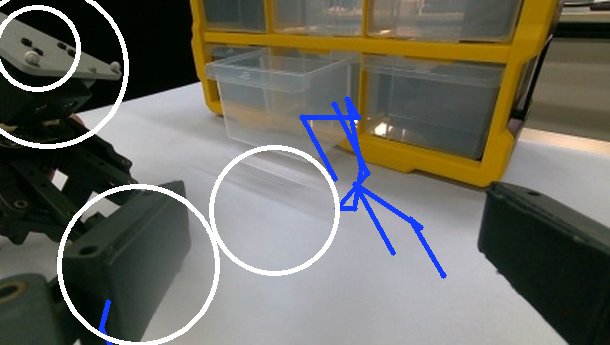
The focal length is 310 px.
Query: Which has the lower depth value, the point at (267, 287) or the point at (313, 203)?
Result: The point at (267, 287) is closer.
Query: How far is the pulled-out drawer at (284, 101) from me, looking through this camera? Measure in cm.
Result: Somewhere near 26.1 cm.
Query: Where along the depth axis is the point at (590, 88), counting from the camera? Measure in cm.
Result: Estimated at 67.2 cm.
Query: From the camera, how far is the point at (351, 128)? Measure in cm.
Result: 32.1 cm.
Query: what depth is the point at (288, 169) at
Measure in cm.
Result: The depth is 32.2 cm.
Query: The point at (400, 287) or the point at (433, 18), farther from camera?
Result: My answer is the point at (433, 18).
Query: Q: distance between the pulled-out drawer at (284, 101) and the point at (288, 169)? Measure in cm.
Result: 8.2 cm
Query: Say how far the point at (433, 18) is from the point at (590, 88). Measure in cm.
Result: Around 67.5 cm, point to point.
